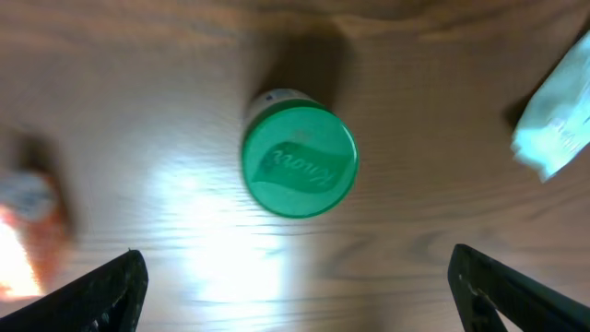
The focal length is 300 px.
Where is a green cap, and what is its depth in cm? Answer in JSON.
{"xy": [300, 152], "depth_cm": 15.9}
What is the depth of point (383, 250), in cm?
29.9
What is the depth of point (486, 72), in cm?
25.1
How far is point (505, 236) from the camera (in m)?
0.318
